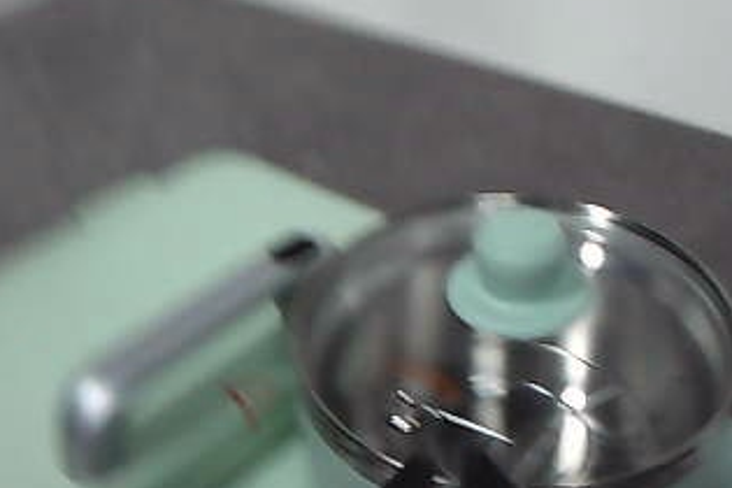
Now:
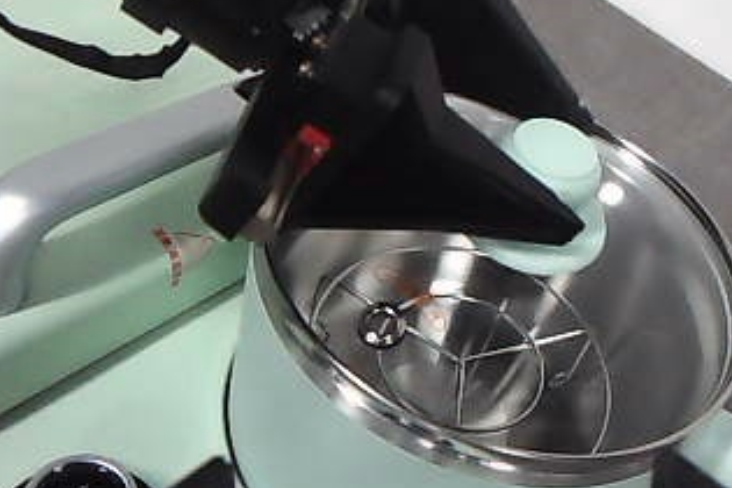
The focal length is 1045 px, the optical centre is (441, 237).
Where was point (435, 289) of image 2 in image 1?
[473, 382]
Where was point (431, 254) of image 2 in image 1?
[460, 354]
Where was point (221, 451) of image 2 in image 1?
out of view
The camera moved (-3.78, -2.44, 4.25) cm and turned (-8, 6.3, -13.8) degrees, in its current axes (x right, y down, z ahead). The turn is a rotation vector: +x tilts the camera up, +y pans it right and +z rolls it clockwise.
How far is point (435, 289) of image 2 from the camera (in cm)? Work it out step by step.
In image 1: (473, 382)
Lens distortion: small
Without the rotation = (473, 382) rotated by (8, -6.3, 13.8) degrees = (341, 226)
Parallax in x = 341 - 435 = -94 px
Pixels from centre = 341 - 441 = -100 px
Depth = (focal length · move right - pixels from centre · move ahead) / parallax = (1045 · (-3.78) - (-100) · 4.25) / (-94) = (-3950.1 - (-425)) / (-94) = -3525.1 / (-94) = 37.5 cm
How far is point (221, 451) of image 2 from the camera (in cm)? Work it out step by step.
In image 1: out of view, so can't triangulate
Depth by eye ≈ 35.4 cm
